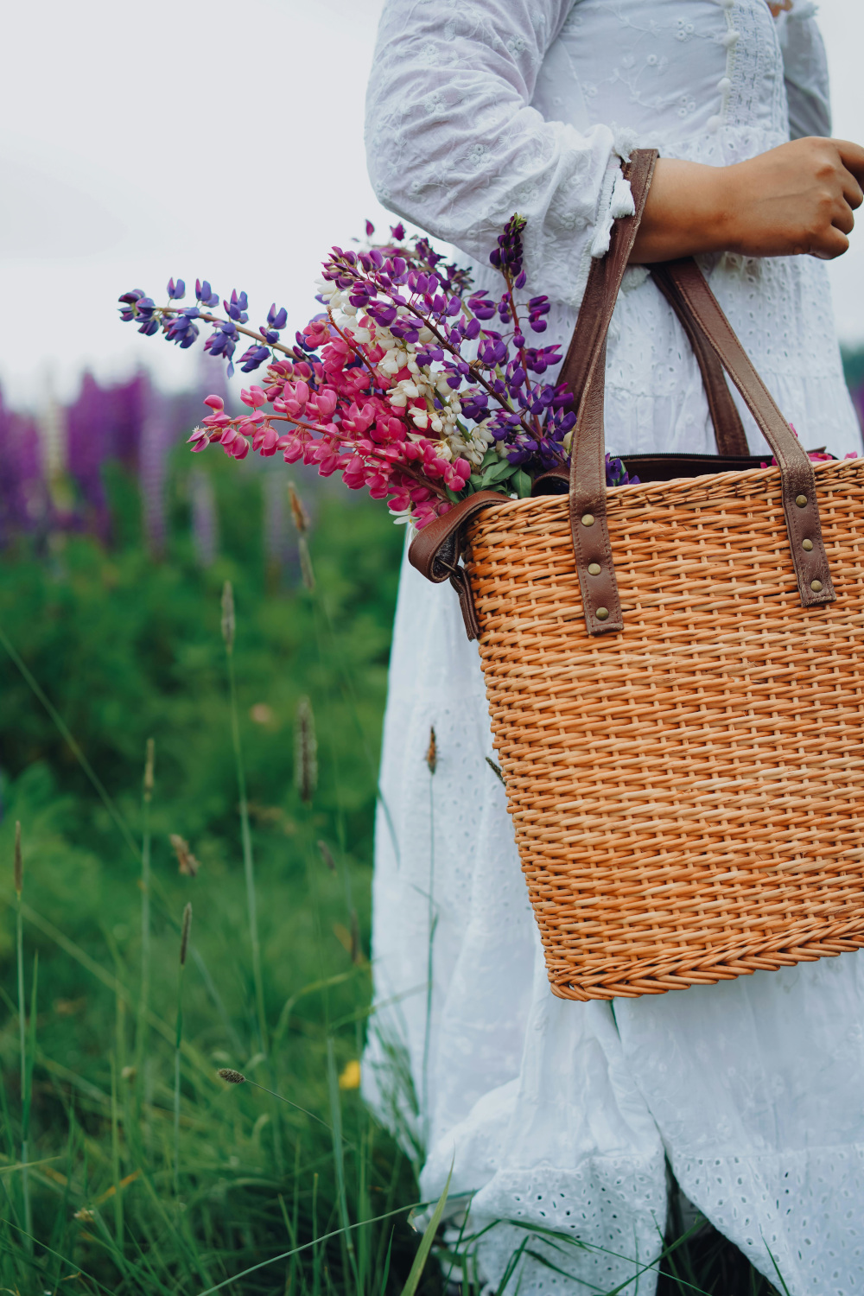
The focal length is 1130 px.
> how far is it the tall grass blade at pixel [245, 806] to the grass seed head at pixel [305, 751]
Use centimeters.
12.6 cm
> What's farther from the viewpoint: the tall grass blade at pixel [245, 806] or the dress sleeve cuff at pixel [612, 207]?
the tall grass blade
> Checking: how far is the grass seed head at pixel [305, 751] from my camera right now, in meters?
0.857 m
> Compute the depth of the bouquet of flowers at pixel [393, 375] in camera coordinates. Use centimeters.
68.0 cm
